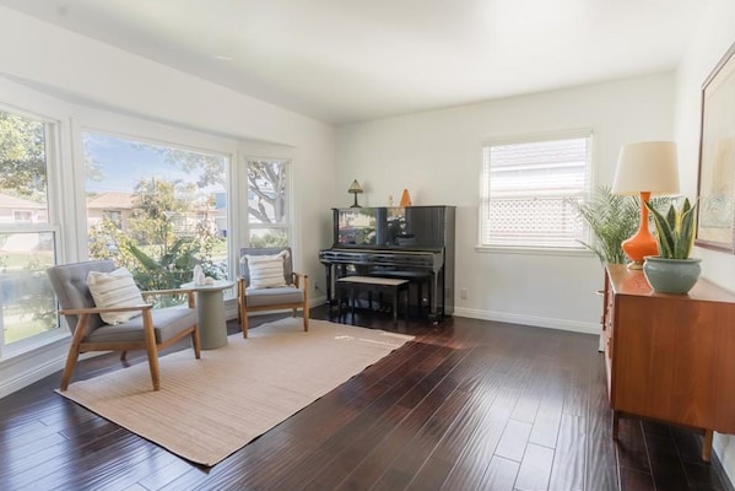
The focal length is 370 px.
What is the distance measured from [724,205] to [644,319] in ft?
2.38

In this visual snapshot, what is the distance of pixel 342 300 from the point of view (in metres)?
4.84

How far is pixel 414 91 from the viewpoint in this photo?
13.0 ft

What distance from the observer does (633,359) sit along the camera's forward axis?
5.95 ft

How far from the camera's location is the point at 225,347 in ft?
11.2

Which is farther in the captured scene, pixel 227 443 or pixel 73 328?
pixel 73 328

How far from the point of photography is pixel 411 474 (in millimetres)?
1743

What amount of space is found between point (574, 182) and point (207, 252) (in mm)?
4053

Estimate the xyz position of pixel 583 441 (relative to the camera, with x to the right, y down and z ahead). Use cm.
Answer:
(115, 104, 200)

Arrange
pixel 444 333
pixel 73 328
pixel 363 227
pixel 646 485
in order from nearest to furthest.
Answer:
pixel 646 485, pixel 73 328, pixel 444 333, pixel 363 227

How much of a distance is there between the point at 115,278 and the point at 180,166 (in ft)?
5.22

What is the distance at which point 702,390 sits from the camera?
1.70m

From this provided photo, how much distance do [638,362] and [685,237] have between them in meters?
0.66

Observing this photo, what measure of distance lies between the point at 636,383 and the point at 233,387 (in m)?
2.40

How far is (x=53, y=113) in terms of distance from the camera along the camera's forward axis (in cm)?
284

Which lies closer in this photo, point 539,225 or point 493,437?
point 493,437

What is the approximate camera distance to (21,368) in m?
2.63

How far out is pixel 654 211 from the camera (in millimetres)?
1921

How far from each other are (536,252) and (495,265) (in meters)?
0.48

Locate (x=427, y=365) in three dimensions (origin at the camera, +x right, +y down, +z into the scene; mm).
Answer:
(488, 974, 3044)

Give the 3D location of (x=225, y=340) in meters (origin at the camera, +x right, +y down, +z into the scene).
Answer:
(-1.33, 0.88, 3.46)

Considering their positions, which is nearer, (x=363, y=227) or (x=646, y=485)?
(x=646, y=485)

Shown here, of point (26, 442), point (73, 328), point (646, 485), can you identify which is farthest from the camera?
point (73, 328)
